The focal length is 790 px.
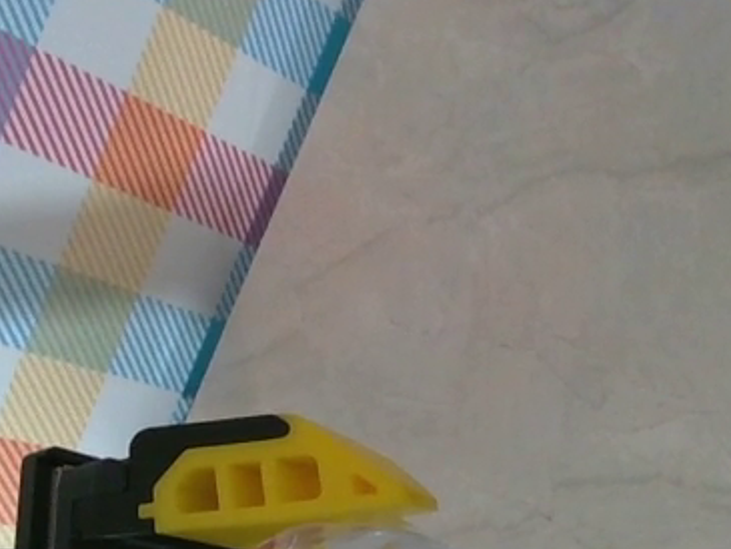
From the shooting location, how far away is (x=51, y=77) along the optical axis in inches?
27.15

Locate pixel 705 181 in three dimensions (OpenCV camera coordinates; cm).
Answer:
(18.5, -5.0, 44.0)

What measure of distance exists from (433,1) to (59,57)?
1.088ft

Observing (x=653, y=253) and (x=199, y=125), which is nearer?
(x=653, y=253)

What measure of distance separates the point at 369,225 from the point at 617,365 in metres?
0.271

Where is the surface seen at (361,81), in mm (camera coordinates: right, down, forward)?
(-5, -178, 737)

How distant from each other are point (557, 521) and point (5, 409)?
0.532m

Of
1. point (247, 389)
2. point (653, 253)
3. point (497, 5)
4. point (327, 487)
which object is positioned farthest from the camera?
point (247, 389)

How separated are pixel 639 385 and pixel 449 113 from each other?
0.282 metres

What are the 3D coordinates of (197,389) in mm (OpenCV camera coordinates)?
(-182, 125, 839)

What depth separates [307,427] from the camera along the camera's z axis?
0.185m

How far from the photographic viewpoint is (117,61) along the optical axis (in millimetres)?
721

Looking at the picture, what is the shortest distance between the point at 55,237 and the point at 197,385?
22.2 cm

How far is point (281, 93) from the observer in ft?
2.713

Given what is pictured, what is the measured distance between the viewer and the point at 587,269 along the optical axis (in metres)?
0.478

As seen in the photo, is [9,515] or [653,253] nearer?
[653,253]

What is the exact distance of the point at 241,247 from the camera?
835mm

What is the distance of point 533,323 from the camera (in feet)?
1.625

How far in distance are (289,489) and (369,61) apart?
61.0 centimetres

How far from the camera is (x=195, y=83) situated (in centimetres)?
76.9

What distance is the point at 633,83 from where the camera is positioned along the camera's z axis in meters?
0.500

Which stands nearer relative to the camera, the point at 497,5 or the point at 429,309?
the point at 429,309

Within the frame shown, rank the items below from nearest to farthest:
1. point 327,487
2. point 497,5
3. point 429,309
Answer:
point 327,487 → point 429,309 → point 497,5
